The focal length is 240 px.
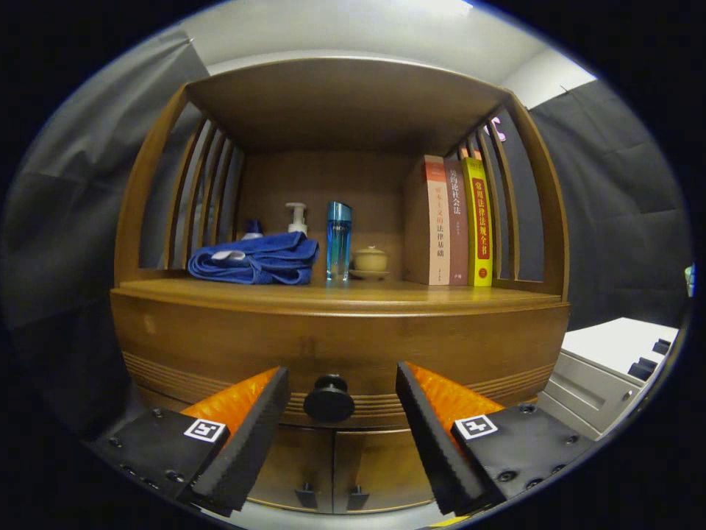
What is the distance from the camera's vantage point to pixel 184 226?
363 mm

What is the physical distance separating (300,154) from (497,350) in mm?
644

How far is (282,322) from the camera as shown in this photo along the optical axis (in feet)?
0.62

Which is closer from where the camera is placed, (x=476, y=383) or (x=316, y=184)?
(x=476, y=383)

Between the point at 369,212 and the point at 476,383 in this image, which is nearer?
the point at 476,383

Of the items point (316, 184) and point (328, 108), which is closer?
point (328, 108)

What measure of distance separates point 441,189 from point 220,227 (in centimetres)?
49.1

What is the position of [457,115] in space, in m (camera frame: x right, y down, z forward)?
(0.242, -0.395, 0.411)

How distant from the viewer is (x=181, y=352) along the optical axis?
18.3 cm

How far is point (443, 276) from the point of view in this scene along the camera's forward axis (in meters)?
0.43

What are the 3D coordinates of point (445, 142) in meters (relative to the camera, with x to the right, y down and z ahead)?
(0.265, -0.403, 0.568)

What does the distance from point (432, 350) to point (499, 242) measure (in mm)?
310

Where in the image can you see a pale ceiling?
[345,29]

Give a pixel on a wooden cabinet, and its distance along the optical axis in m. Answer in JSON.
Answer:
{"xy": [337, 346], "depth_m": 0.191}

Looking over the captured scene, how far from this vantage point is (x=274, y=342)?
0.619 ft

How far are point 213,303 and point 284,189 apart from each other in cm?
47.4

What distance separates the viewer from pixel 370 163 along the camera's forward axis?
0.58 m

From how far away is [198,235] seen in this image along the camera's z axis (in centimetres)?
40.2

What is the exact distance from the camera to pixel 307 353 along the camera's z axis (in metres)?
0.19

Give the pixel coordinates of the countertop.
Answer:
[337,294]
